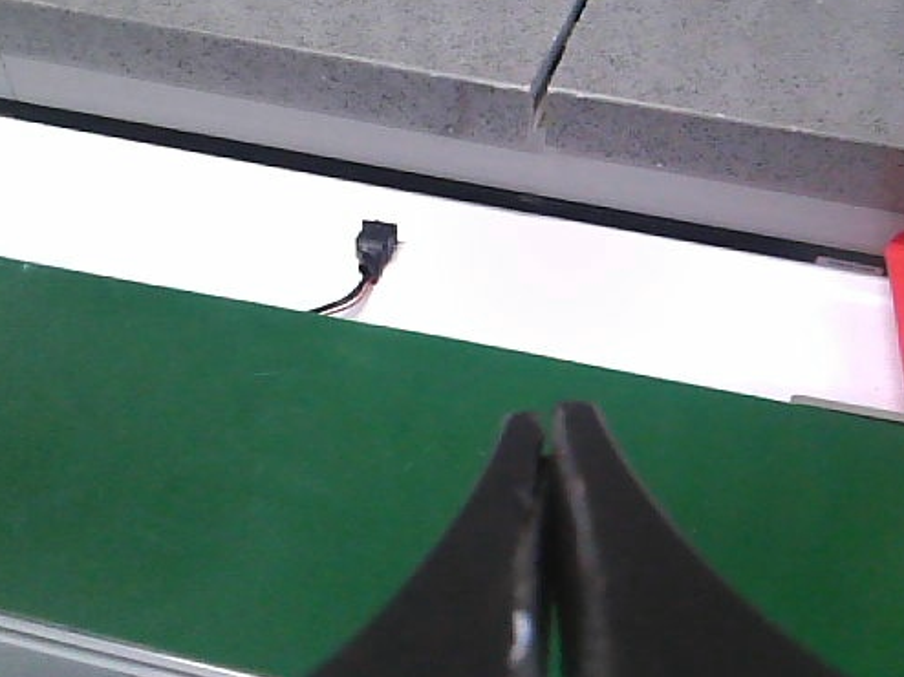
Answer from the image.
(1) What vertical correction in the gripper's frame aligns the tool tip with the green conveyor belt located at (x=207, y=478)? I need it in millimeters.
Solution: Down by 127 millimeters.
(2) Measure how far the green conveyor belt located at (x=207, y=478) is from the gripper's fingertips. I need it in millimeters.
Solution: 251 millimeters.
